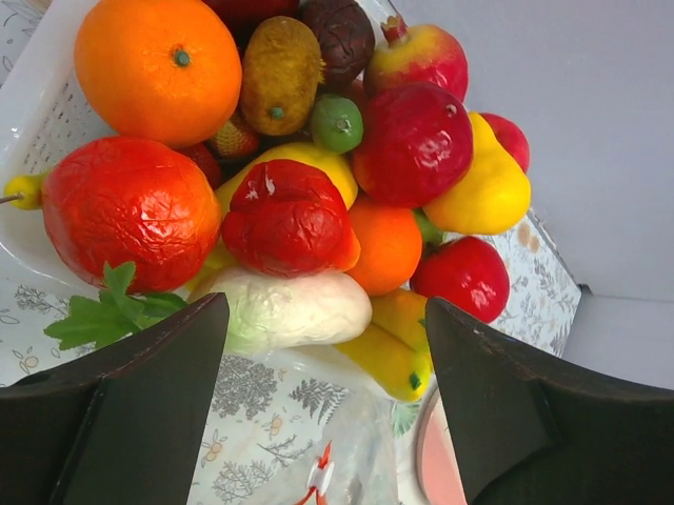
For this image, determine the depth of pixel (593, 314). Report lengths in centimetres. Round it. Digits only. 81
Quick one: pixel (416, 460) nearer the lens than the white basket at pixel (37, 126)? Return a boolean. False
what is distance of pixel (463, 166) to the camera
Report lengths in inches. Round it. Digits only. 10
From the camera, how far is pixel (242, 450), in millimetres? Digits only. 375
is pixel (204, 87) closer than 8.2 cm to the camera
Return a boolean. False
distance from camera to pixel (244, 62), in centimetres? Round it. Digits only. 22
